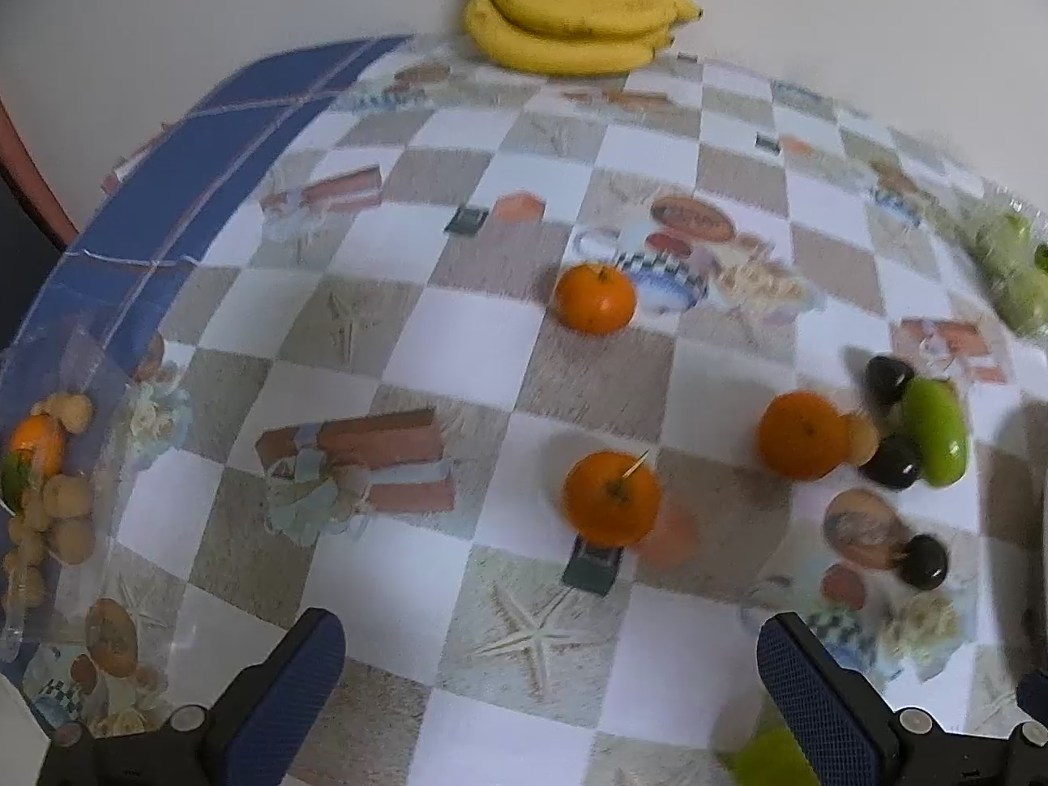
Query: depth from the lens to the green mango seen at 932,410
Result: 190 mm
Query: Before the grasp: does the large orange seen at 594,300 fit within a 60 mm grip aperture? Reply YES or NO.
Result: YES
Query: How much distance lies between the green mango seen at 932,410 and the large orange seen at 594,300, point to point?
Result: 176 mm
